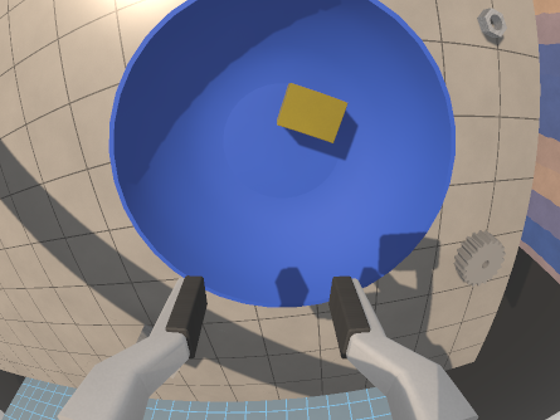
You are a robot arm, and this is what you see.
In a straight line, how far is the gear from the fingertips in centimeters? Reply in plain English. The separation between the fingertips and the gear measures 20 centimetres.
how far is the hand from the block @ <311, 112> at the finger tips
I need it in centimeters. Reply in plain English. The block @ <311, 112> sits 10 centimetres from the gripper's fingertips.
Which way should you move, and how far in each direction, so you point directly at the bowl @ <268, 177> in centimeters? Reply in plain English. Lining the jaws up with the bowl requires a translation of 0 centimetres right and 1 centimetre up.
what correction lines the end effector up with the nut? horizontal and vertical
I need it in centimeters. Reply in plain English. You point straight at the nut after moving 16 centimetres right and 14 centimetres up.
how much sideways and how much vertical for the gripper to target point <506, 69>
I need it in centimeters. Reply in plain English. To face point <506, 69> head-on, the hand should translate 18 centimetres right and 11 centimetres up.
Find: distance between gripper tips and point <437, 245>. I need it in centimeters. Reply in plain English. The separation between the fingertips and point <437, 245> measures 18 centimetres.
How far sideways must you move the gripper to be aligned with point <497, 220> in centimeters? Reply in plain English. The left/right gap between the gripper fingers and point <497, 220> measures 20 centimetres right.
